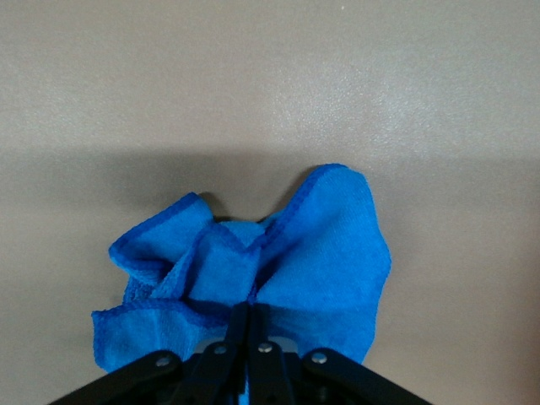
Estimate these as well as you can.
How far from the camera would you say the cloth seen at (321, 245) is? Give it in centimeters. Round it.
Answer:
15 centimeters
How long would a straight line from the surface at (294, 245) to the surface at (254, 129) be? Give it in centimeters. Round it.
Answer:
6 centimeters
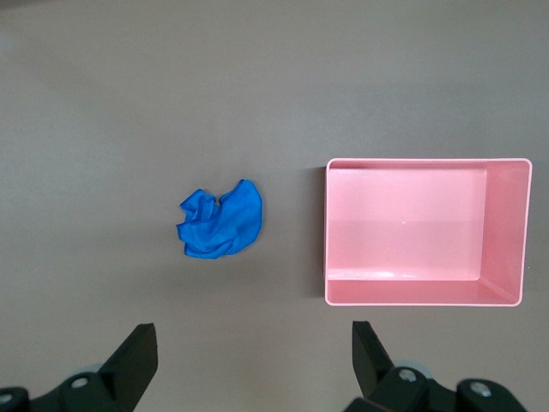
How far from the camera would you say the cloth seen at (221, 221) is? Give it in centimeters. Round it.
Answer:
61 centimeters
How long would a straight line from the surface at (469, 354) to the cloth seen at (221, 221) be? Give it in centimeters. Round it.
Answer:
55 centimeters
